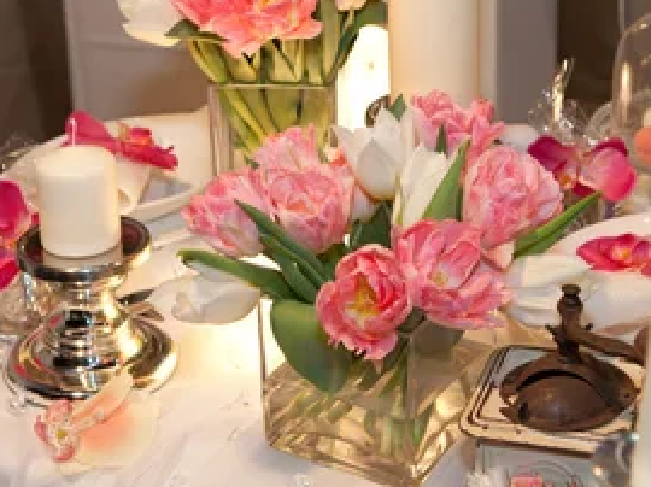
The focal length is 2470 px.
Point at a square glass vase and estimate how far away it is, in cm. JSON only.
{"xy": [377, 406], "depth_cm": 154.6}
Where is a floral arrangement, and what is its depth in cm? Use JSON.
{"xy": [377, 232], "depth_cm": 153.2}
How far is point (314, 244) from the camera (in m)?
1.502
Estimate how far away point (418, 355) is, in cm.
150.9
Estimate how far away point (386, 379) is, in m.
1.528
